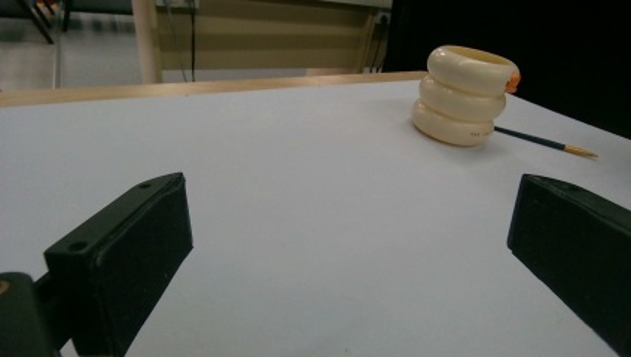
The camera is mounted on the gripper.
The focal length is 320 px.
(1) gripper aperture needed for the cream ribbed ceramic cup at (468, 84)?
A: 98 mm
B: 163 mm
Solution: A
(2) From where the camera stands, is the pencil at (570, 149) or the cream ribbed ceramic cup at (468, 84) closer?
A: the pencil
B: the cream ribbed ceramic cup
Solution: B
